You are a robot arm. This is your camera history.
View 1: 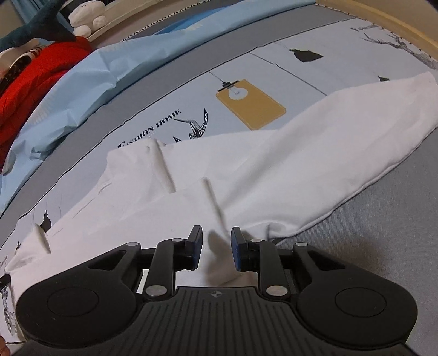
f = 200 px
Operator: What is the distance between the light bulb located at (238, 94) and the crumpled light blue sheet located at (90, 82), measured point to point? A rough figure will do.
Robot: I get 40 centimetres.
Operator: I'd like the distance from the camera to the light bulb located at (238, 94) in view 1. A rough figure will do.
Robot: That's 29 centimetres.
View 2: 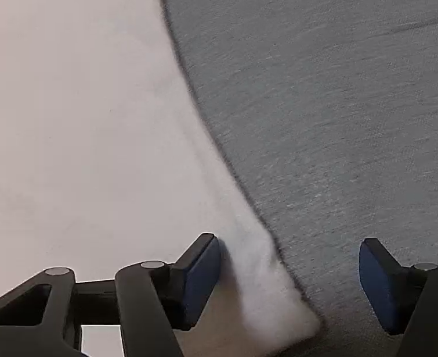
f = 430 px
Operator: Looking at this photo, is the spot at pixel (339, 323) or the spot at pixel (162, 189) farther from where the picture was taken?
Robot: The spot at pixel (162, 189), I'd say.
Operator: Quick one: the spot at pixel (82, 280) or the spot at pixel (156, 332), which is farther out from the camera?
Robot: The spot at pixel (82, 280).
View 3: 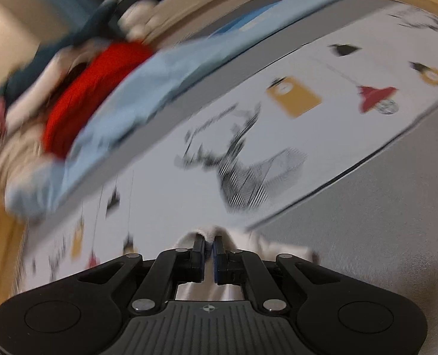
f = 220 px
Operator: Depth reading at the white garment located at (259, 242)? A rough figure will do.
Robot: Roughly 23 centimetres.
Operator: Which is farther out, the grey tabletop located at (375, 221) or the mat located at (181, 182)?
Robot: The mat is further.
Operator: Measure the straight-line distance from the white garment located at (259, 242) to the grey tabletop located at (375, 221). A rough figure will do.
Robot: I get 13 centimetres.
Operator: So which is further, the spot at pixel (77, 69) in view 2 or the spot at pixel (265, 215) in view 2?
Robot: The spot at pixel (77, 69) in view 2 lies farther out.
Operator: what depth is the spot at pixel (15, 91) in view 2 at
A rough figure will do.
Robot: About 21 centimetres.
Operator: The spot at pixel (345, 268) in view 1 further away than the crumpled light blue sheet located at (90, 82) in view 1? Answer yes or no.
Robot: no
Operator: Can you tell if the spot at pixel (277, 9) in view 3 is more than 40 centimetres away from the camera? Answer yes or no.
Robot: yes
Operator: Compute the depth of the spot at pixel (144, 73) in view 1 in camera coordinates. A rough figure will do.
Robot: About 43 centimetres from the camera.
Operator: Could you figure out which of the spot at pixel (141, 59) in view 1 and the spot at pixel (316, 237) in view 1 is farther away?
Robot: I think the spot at pixel (141, 59) in view 1.
